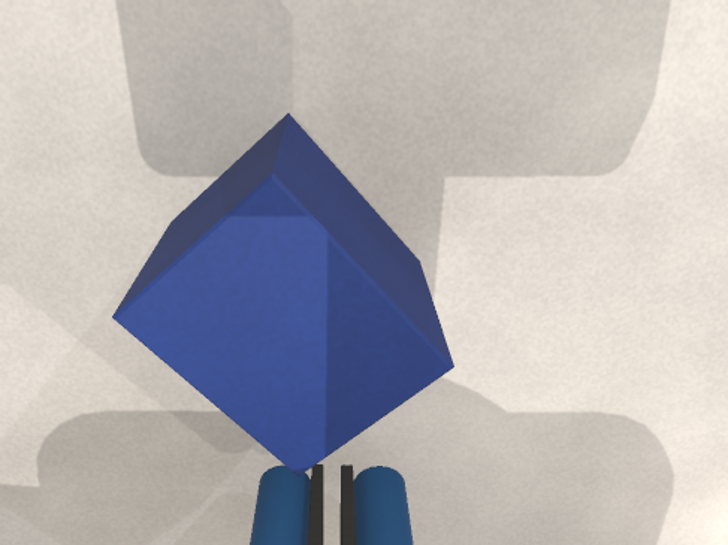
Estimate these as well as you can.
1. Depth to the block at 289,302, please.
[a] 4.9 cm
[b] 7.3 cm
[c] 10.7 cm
[b]
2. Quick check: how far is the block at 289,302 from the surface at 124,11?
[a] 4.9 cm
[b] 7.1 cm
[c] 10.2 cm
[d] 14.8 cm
[a]
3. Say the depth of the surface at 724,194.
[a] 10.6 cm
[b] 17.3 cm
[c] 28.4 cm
[a]
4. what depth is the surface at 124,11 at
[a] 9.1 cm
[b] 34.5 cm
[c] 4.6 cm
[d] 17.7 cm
[a]
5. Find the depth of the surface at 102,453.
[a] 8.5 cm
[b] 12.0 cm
[b]
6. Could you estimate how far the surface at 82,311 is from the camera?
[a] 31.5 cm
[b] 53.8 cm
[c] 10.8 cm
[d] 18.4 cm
[c]
